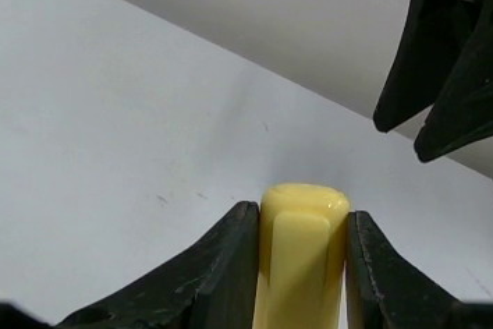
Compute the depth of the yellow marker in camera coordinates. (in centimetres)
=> 13.7
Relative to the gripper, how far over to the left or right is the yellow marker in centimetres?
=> right: 0.1
